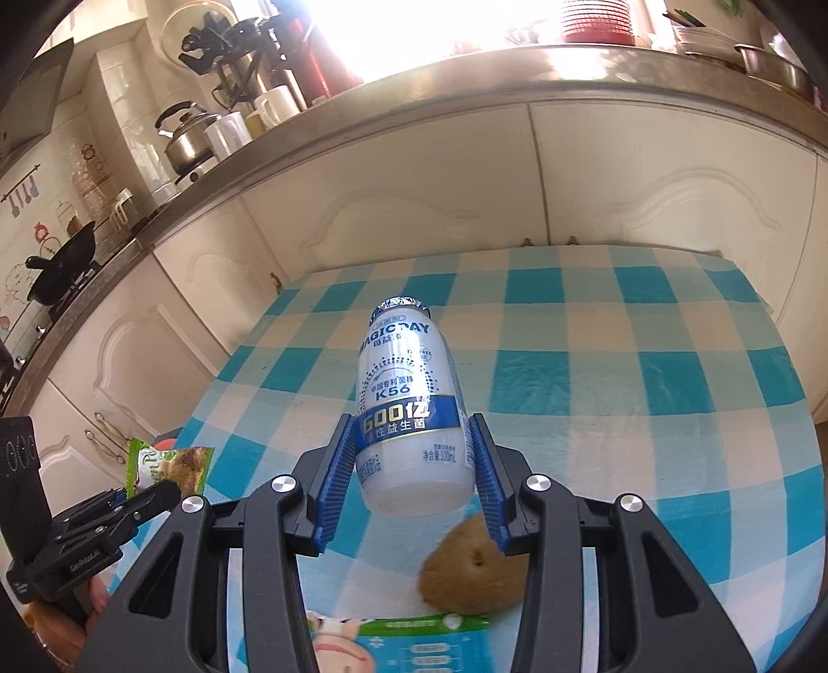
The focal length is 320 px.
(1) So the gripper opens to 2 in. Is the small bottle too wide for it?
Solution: no
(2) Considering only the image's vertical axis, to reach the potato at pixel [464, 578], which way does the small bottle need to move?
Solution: down
